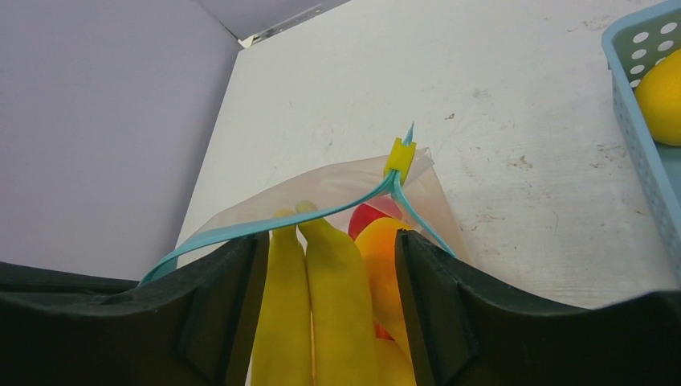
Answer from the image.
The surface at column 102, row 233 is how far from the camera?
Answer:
19.8in
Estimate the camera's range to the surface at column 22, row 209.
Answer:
17.0in
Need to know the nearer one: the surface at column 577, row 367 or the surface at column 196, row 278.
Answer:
the surface at column 577, row 367
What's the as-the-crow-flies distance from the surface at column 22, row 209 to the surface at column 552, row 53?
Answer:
25.2in
